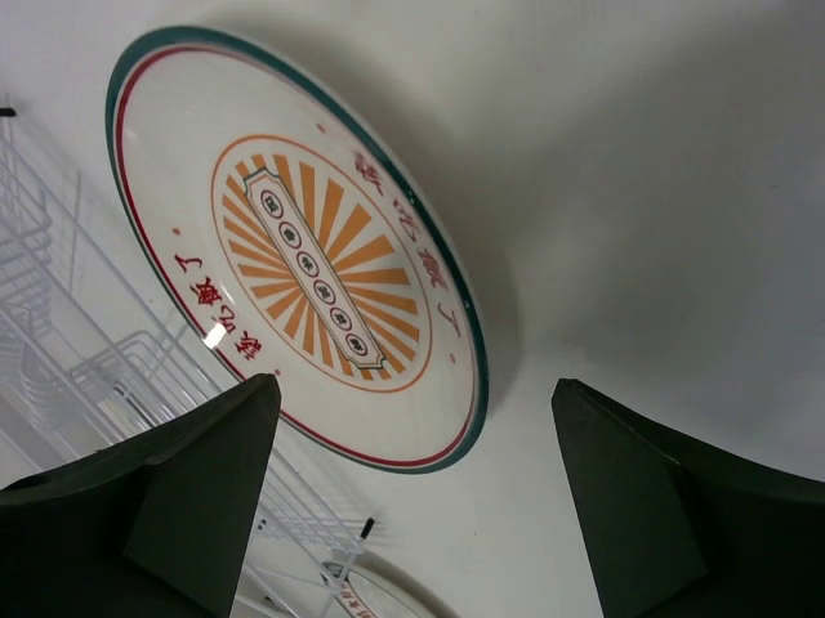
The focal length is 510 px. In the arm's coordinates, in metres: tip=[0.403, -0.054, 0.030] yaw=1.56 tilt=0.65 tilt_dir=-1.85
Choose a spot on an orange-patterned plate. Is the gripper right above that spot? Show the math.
Orange-patterned plate: at (285, 231)
Where the gripper would land: (464, 334)
Error right in the picture ≈ -0.094 m
Error up in the picture ≈ 0.003 m
Picture right, in the arm's axes = (cos(yaw), sin(yaw)) = (cos(1.56), sin(1.56)) = (0.011, 1.000)
Picture up, in the arm's axes = (-sin(yaw), cos(yaw)) = (-1.000, 0.011)
Move = error right × picture right + error up × picture up = -0.094 × (0.011, 1.000) + 0.003 × (-1.000, 0.011) = (-0.004, -0.094) m
Target = tip + move = (0.403, -0.054) + (-0.004, -0.094) = (0.399, -0.148) m
Length of the move = √((-0.004)² + (-0.094)²) = 0.094 m
Lined up (within 0.02 m)? 0.094 ≥ 0.02, so no
